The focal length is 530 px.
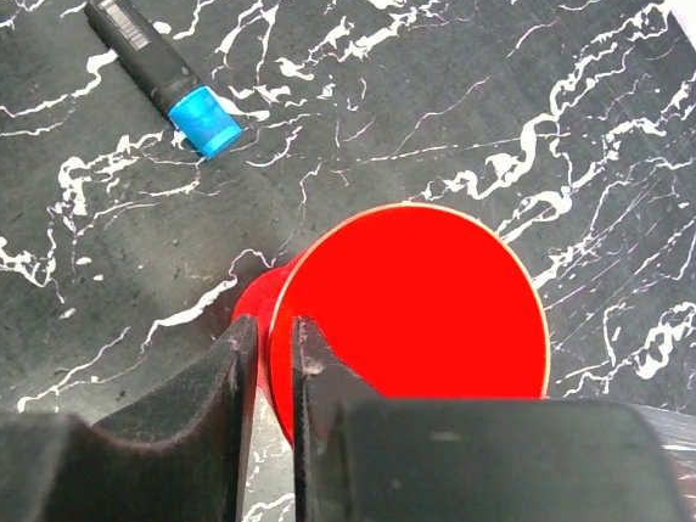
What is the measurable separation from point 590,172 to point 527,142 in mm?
53

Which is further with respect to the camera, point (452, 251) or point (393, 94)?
point (393, 94)

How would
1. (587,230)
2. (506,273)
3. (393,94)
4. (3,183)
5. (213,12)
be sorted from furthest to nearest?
(587,230) → (393,94) → (213,12) → (3,183) → (506,273)

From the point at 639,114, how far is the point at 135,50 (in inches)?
13.78

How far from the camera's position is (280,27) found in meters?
0.317

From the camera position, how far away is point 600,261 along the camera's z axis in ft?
1.244

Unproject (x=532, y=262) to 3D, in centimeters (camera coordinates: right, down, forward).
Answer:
(12.1, 0.1, 36.1)

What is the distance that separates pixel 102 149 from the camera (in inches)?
10.89

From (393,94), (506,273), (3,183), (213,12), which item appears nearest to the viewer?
(506,273)

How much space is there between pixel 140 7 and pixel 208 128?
0.084 m

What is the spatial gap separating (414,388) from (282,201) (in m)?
0.151

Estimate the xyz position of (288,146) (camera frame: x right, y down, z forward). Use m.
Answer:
(-0.036, -0.068, 0.312)

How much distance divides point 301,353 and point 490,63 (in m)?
0.315

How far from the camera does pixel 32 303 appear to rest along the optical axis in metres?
0.258

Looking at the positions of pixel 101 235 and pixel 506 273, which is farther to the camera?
pixel 101 235

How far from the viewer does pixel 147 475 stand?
0.149 ft

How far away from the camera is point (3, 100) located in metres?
0.262

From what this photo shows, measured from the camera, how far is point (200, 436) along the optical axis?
65mm

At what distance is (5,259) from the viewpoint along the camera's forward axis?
256 millimetres

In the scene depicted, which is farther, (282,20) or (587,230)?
(587,230)

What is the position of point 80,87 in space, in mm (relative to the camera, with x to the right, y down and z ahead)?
(-146, -95, 275)

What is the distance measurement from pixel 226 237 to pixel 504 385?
18.0 centimetres

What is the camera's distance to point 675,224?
40.5 centimetres
